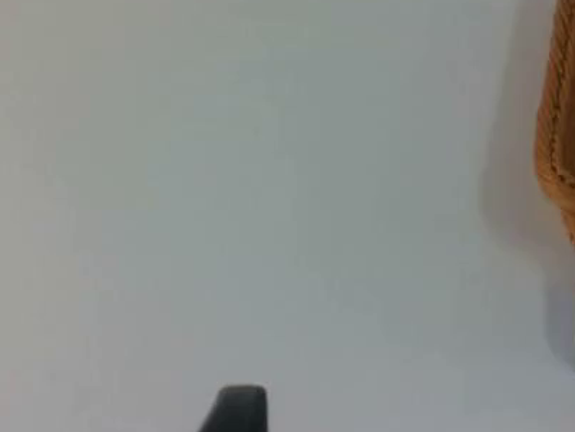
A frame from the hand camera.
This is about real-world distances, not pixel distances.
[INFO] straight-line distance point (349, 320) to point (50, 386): 16.1 cm.
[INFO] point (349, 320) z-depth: 48.1 cm.
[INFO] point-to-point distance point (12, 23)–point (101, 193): 20.2 cm.
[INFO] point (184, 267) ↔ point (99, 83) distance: 18.2 cm.
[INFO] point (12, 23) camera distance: 67.4 cm.
